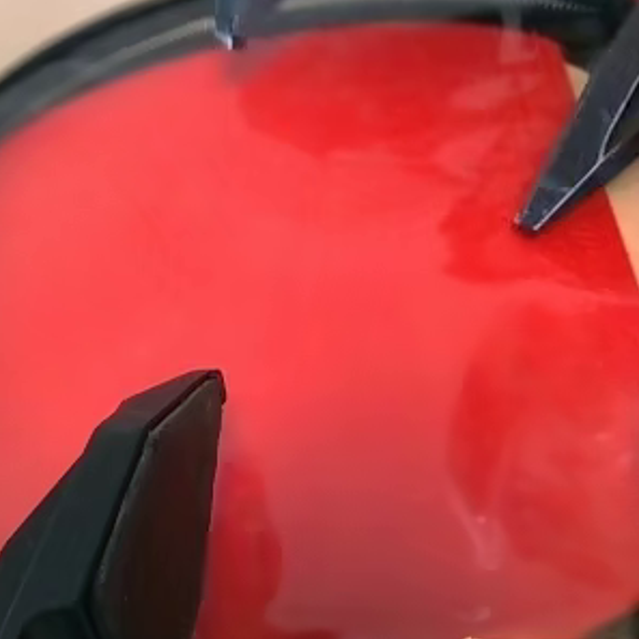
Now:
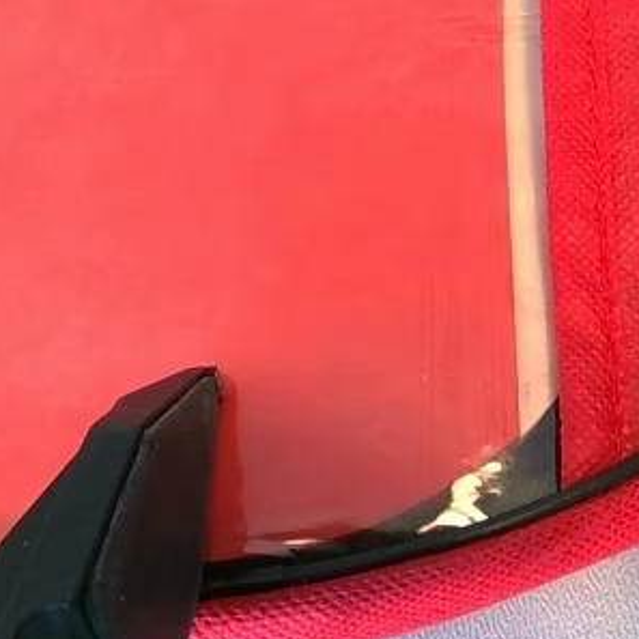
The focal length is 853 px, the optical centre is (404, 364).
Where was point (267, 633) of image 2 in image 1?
out of view
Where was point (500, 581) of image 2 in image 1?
out of view
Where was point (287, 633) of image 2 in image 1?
out of view
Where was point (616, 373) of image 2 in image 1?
out of view
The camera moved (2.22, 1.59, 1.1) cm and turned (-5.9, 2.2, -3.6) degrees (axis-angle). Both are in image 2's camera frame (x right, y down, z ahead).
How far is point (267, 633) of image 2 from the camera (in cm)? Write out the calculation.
Match in image 1: out of view, so can't triangulate
Depth by eye ≈ 11.4 cm
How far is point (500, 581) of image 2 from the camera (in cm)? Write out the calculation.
Match in image 1: out of view, so can't triangulate
Depth by eye ≈ 11.6 cm
